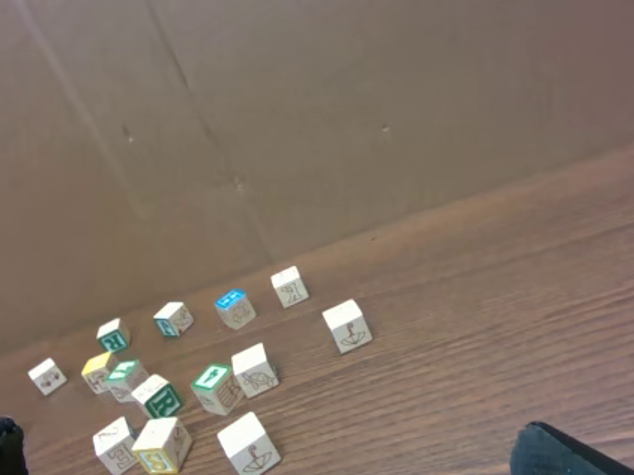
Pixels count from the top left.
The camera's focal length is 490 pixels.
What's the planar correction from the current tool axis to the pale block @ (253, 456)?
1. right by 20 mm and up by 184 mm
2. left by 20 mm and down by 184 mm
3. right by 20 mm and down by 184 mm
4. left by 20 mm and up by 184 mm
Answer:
2.
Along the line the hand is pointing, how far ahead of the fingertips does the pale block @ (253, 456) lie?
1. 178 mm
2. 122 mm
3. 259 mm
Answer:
1.
